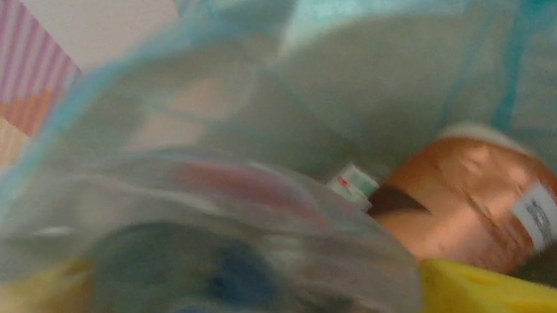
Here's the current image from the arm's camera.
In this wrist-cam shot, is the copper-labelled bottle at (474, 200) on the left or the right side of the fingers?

right

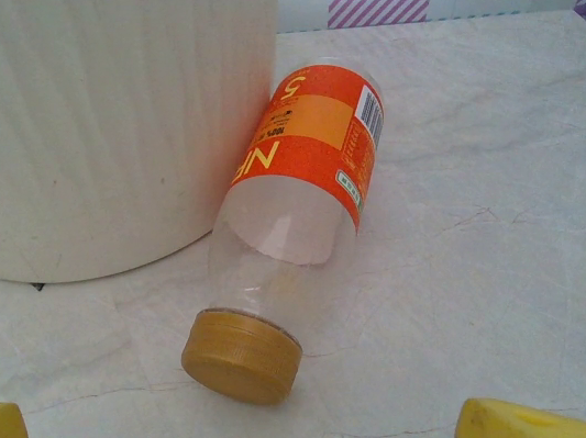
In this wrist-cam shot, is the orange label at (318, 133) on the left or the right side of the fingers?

right

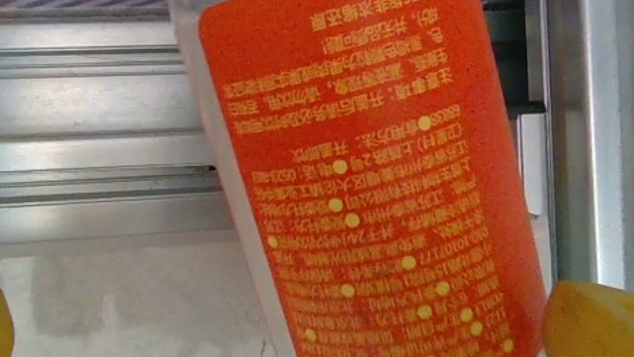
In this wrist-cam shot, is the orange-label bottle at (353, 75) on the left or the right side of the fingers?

right

